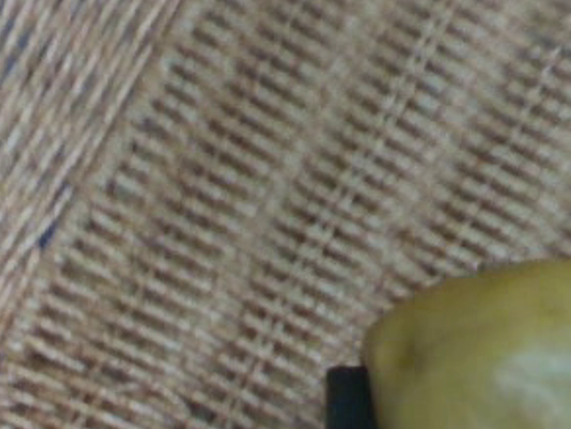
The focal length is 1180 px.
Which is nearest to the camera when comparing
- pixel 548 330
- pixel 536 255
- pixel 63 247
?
pixel 548 330

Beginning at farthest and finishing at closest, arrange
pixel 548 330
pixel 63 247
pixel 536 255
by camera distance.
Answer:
pixel 63 247, pixel 536 255, pixel 548 330

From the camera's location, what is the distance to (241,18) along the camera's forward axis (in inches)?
11.89

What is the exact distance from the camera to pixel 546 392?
14.7 centimetres

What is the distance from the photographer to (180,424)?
0.29 metres

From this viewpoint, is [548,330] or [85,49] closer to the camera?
[548,330]

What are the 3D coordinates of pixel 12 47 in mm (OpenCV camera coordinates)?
(-66, -41, 291)

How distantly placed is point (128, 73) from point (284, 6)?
43 millimetres

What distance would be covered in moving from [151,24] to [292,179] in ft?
0.18

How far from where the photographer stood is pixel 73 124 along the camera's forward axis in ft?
0.98

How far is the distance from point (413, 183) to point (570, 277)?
124 millimetres

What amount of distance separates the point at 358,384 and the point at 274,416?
0.391 ft

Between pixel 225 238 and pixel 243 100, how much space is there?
35mm

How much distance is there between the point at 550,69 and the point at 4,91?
0.13m

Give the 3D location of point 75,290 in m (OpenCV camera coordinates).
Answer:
(-0.052, 0.019, 0.297)

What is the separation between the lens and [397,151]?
11.38 inches

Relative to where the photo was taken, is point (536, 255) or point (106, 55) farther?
point (106, 55)

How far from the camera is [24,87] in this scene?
29.4 cm

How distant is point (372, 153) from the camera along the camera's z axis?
0.949ft

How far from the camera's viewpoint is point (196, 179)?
0.974 feet

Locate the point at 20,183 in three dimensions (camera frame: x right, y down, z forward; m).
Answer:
(-0.066, -0.008, 0.297)

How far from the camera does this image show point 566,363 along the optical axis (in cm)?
14.9

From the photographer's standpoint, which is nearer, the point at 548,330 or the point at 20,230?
the point at 548,330
